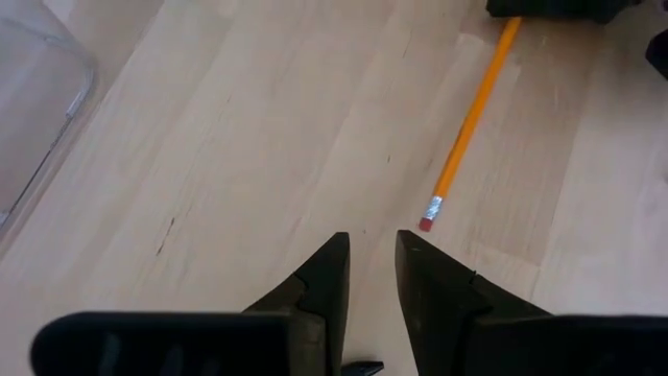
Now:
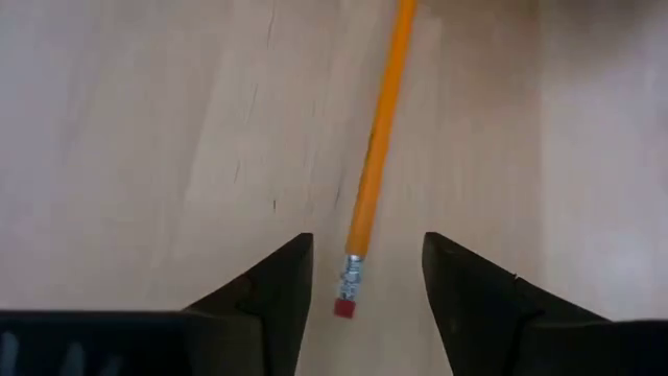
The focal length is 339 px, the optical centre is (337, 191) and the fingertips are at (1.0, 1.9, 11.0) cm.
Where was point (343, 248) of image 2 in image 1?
[431, 192]
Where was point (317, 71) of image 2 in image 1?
[432, 81]
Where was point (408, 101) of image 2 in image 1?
[487, 116]
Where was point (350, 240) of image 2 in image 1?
[436, 188]
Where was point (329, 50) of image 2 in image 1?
[441, 70]
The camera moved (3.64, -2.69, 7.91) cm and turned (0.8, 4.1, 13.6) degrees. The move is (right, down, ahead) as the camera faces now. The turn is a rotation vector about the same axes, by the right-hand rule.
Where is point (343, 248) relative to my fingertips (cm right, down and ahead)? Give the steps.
Same point in image 1: (431, 192)
Lens distortion: small
Corrected for the turn = (431, 192) rotated by (-0.8, -4.1, -13.6) degrees = (404, 178)
Disparity in y = 178 − 248 = -70 px
Pixels from centre = 178 − 191 = -13 px
Depth = (focal length × move down − pixels from centre × move ahead) / disparity = (339 × (-2.69) − (-13) × 7.91) / (-70) = (-911.91 − (-102.83)) / (-70) = -809.08 / (-70) = 11.6 cm
Right of the camera = (x − centre x) × depth / focal length = (343 − 337) × 11.6 / 339 = 0.2 cm
Down from the camera = (y − centre y) × depth / focal length = (248 − 191) × 11.6 / 339 = 2.0 cm
Offset = (right, down, depth) − fingertips = (0.2, 2.0, 11.6) − (1.0, 1.9, 11.0) = (-0.8, 0.1, 0.6) cm
Is that point where the fingertips would close? maybe
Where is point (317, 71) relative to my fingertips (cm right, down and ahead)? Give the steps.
Same point in image 1: (432, 81)
Lens distortion: small
Corrected for the turn = (432, 81) rotated by (-0.8, -4.1, -13.6) degrees = (379, 72)
Disparity in x = 379 − 317 = 62 px
Pixels from centre = 379 − 337 = 42 px
Depth = (focal length × move right − pixels from centre × move ahead) / disparity = (339 × 3.64 − 42 × 7.91) / 62 = (1233.96 − 332.22) / 62 = 901.74 / 62 = 14.5 cm
Right of the camera = (x − centre x) × depth / focal length = (317 − 337) × 14.5 / 339 = -0.9 cm
Down from the camera = (y − centre y) × depth / focal length = (71 − 191) × 14.5 / 339 = -5.1 cm
Offset = (right, down, depth) − fingertips = (-0.9, -5.1, 14.5) − (1.0, 1.9, 11.0) = (-1.9, -7.0, 3.5) cm
Is that point where the fingertips would close? no
